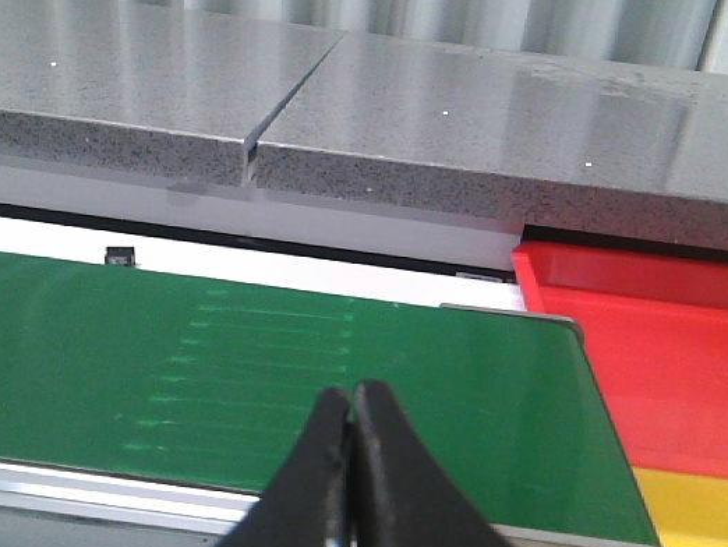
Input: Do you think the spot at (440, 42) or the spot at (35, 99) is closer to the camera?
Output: The spot at (35, 99).
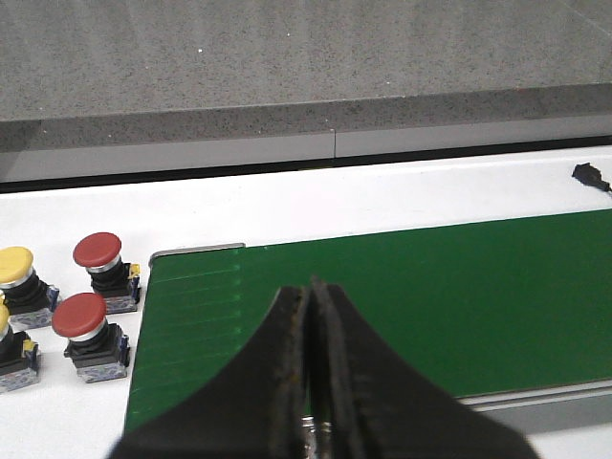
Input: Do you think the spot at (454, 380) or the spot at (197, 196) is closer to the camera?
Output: The spot at (454, 380).
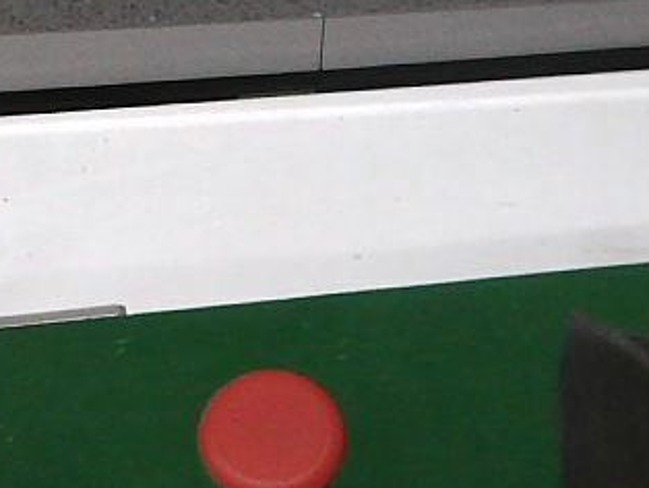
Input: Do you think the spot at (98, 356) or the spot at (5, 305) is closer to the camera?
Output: The spot at (98, 356).
